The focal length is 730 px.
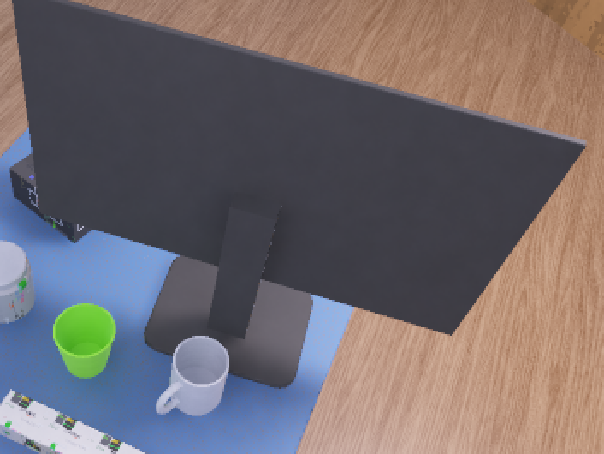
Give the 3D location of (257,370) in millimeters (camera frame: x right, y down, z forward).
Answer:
(-62, 197, 1005)

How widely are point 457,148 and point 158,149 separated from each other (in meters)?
0.324

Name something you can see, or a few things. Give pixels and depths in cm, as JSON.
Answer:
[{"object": "mug", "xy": [201, 369], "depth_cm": 99.6}, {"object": "box", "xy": [74, 444], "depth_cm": 86.4}, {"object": "cup", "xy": [84, 338], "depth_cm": 97.8}]

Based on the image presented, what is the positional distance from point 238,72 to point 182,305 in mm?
439

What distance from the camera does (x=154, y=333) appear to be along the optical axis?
1008mm

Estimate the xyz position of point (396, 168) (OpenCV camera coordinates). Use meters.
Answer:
(0.095, -0.060, 0.766)

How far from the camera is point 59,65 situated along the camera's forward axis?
749 millimetres

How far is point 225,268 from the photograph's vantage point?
0.913m

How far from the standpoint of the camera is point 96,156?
84.5cm

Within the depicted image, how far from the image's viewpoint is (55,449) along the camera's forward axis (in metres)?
0.855

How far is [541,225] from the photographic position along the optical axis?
2.293 m

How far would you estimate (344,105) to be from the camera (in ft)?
2.351

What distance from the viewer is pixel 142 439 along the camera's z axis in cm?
92.3
